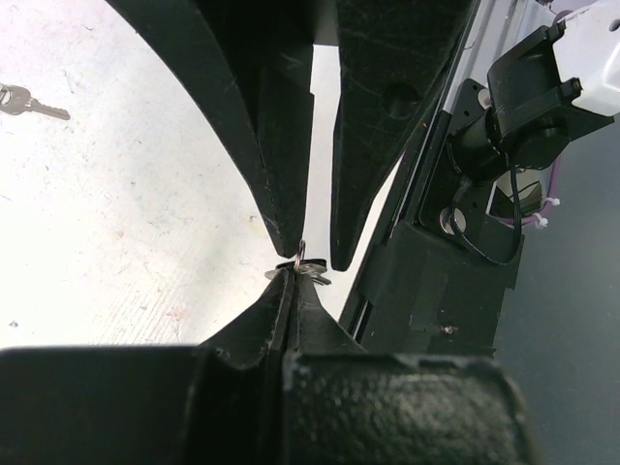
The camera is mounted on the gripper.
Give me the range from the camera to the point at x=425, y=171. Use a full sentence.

The point at x=425, y=171 has a depth from the camera of 39.2 centimeters.

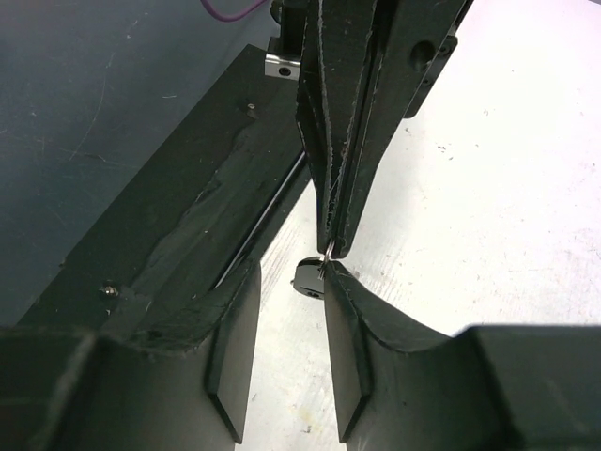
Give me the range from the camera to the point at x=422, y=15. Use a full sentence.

The point at x=422, y=15 has a depth from the camera of 11.5 centimeters.

